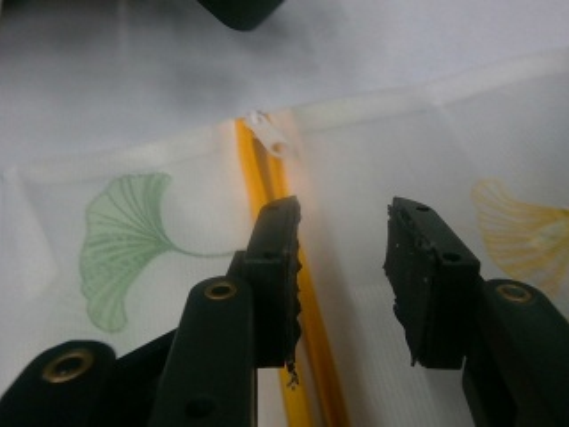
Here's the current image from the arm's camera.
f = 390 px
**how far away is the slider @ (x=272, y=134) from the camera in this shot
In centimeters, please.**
14.4 cm.

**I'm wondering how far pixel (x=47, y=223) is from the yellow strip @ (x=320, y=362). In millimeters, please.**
I'd say 105 mm.

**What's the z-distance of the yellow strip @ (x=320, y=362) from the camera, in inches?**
Estimated at 4.4 in.

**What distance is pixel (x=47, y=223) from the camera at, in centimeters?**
It's 13.9 cm away.

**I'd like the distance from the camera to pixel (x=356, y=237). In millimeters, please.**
Close to 128 mm.

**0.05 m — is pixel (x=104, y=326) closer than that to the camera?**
Nope.

